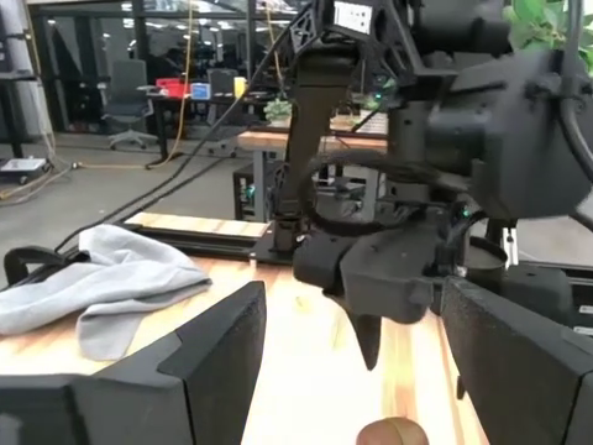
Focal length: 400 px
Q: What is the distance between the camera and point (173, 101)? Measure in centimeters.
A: Approximately 475.7 cm.
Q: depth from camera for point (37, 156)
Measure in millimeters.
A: Approximately 4660 mm.
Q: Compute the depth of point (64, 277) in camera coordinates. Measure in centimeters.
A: Approximately 64.1 cm.
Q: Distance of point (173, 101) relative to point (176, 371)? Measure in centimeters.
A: Approximately 510.9 cm.
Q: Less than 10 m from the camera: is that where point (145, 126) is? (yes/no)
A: Yes.
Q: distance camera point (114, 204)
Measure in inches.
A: Approximately 141.7 in.
